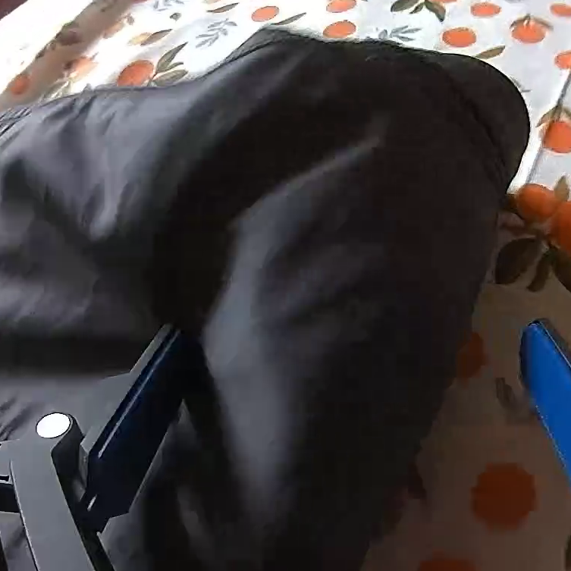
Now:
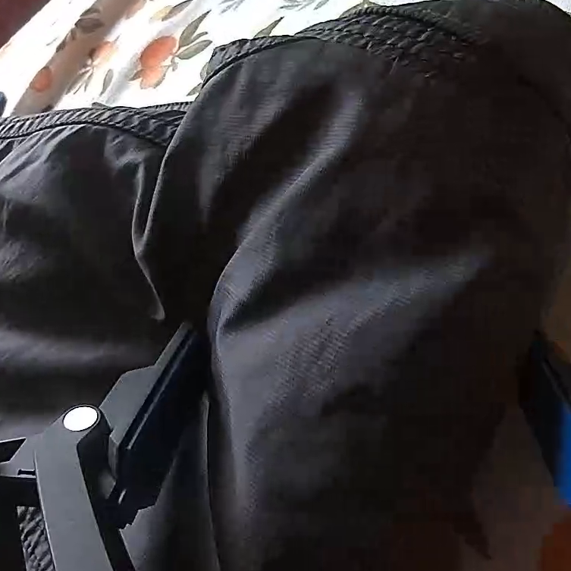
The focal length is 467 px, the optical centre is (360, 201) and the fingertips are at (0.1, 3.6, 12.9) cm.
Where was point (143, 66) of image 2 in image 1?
[121, 85]
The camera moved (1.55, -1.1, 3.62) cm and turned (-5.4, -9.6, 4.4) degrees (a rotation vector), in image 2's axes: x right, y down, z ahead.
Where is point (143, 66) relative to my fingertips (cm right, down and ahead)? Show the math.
Match in image 1: (121, 85)
Lens distortion: too large to triangulate
Depth ≈ 26.3 cm
Right of the camera ≈ -13.7 cm
Down from the camera ≈ -8.5 cm
From the fingertips = (right, down, depth) - fingertips = (-13.7, -8.5, 26.3) - (0.1, 3.6, 12.9) = (-13.8, -12.1, 13.4) cm
Is that point where the fingertips would close? no
